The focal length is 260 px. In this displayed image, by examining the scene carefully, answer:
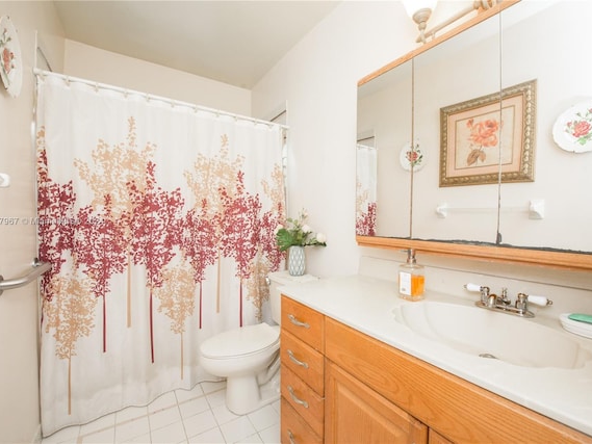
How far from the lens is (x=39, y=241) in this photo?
1.37 metres

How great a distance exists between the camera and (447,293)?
3.49 ft

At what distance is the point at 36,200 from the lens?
1365 millimetres

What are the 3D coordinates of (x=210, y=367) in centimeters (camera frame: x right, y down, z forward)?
(-47, 80, 144)

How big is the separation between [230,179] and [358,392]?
4.93ft

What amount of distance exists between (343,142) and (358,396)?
4.29 ft

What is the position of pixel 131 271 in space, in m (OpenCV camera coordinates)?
(-0.97, 0.30, 1.57)

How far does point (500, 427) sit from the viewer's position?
1.61 ft

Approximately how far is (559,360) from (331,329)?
2.08 feet

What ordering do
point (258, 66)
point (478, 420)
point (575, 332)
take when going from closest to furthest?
point (478, 420), point (575, 332), point (258, 66)

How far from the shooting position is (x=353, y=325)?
2.69ft

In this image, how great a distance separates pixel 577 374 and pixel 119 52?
3.11m

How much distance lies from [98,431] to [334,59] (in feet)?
8.33

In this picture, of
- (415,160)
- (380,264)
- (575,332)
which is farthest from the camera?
(380,264)

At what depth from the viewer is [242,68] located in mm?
2316

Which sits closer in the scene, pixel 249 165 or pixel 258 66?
pixel 249 165

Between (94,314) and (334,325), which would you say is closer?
(334,325)

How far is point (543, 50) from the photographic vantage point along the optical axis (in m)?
0.78

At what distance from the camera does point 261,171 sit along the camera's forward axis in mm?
1996

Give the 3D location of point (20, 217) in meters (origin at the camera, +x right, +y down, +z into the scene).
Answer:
(-1.21, -0.02, 1.17)

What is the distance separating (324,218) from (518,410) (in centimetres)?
137

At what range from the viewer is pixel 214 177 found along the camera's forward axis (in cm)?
181

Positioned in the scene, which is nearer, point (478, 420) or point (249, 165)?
point (478, 420)
